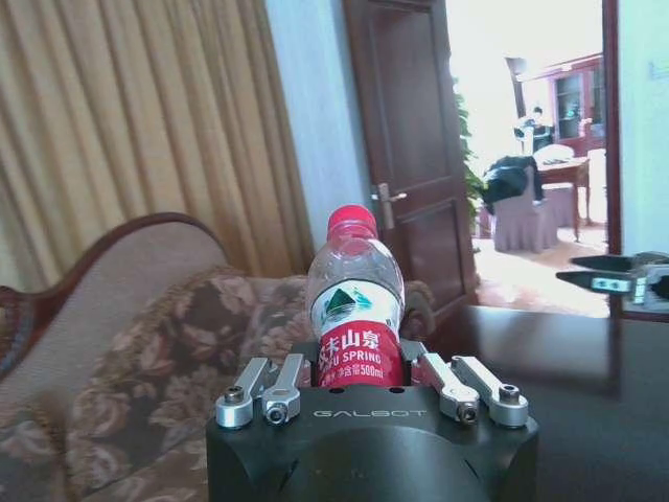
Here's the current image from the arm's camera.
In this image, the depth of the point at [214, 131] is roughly 2.4 metres.
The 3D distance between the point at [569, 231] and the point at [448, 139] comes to 2.2 metres.
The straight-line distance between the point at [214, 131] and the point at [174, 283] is 1.2 metres.
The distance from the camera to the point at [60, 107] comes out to 1.8 metres.
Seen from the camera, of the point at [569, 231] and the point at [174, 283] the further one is the point at [569, 231].
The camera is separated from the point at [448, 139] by 2.4 metres.
